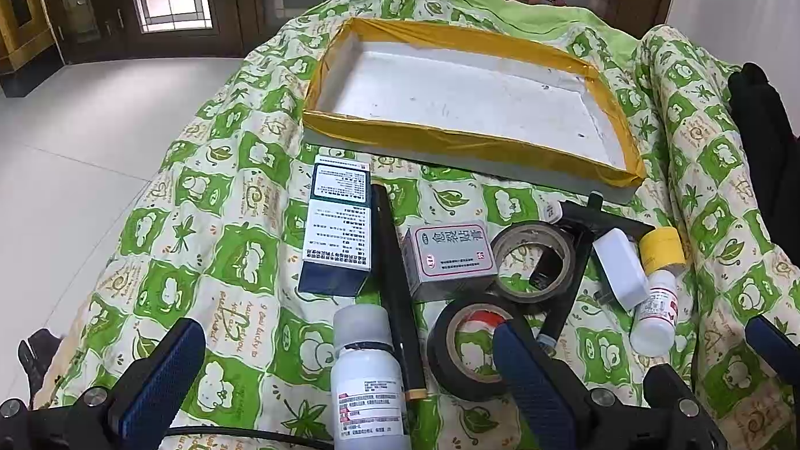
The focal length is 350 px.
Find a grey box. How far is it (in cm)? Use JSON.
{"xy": [449, 259], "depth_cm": 18.1}
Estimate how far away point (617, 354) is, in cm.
16.6
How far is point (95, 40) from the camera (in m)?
1.561
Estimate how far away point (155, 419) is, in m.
0.068
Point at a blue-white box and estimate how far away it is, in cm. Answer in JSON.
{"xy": [338, 230], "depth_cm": 18.2}
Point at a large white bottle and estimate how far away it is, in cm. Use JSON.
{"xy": [370, 397], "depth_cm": 13.6}
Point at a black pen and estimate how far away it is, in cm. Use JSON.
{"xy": [396, 294], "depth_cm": 19.1}
